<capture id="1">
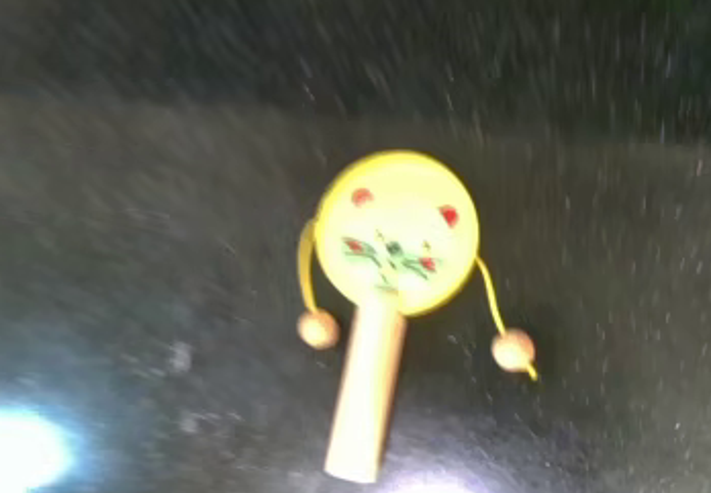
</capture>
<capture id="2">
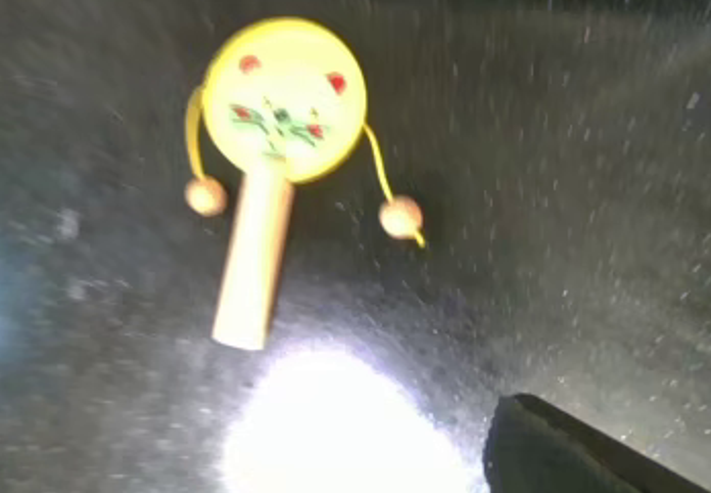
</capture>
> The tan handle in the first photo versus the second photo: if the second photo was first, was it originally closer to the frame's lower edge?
no
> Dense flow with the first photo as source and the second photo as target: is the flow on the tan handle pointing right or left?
left
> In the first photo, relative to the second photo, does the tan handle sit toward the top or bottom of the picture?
bottom
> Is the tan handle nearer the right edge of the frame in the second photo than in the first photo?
no
